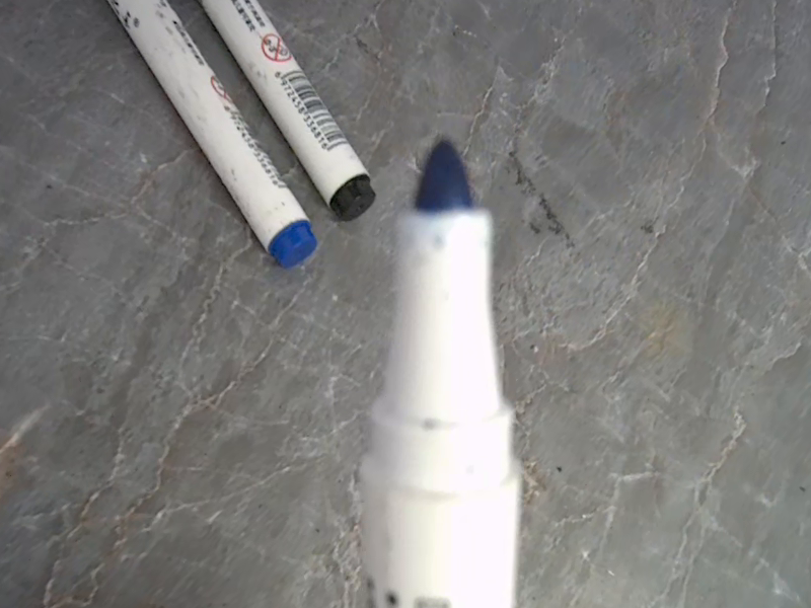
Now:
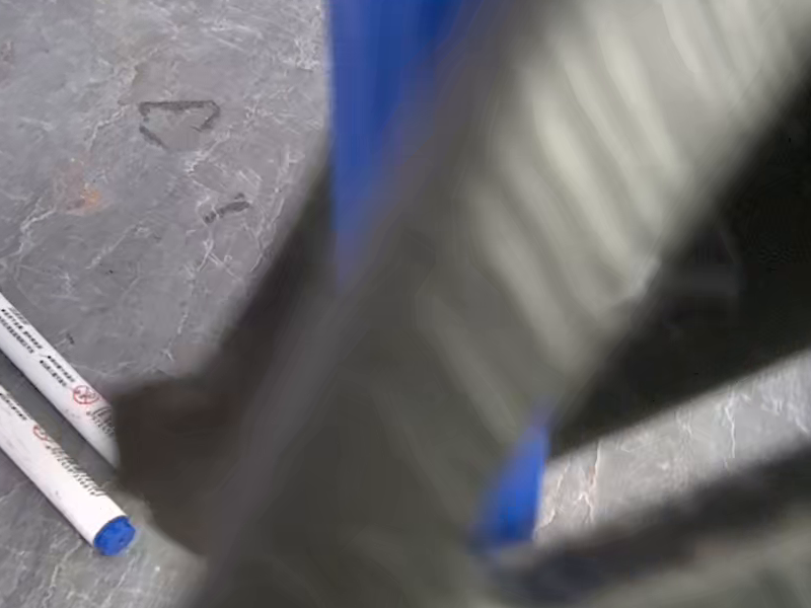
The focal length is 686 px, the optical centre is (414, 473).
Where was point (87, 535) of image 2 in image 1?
[262, 235]
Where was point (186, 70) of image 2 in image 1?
out of view
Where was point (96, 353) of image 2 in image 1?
out of view
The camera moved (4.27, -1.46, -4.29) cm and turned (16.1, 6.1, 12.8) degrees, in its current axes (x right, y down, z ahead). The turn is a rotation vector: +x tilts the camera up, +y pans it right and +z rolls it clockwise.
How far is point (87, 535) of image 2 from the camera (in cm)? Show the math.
Same point in image 1: (262, 235)
Lens distortion: small, but non-square pixels can throw off triangulation
Depth ≈ 23.0 cm
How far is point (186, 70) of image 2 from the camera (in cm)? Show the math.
Same point in image 1: out of view, so can't triangulate
Depth ≈ 37.6 cm
